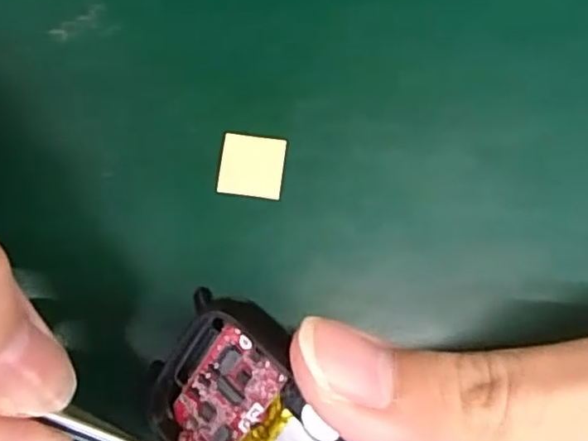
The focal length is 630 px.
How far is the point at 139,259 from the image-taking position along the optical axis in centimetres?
14.8

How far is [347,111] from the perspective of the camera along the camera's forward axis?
16.1 cm

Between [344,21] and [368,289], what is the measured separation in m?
0.071

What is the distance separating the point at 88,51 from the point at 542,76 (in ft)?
0.389

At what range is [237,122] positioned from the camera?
0.158 metres

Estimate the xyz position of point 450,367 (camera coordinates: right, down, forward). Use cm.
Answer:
(2.4, 2.3, 10.4)

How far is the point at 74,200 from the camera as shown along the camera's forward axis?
0.152m

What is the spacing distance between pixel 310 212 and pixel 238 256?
20 millimetres

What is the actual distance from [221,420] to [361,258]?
51 mm

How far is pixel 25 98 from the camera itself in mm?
159

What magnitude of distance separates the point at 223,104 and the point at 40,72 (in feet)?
0.166

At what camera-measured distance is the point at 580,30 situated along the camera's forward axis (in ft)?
0.543

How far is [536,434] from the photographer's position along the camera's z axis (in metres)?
0.097

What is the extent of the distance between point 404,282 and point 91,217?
76 mm

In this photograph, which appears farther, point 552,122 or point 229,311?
point 552,122

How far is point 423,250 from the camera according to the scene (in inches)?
6.01

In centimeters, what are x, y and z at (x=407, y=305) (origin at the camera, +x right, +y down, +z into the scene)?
(2.6, 1.9, 15.0)

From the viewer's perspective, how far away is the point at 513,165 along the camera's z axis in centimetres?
15.7

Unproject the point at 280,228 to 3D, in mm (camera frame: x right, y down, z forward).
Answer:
(-4, 2, 153)
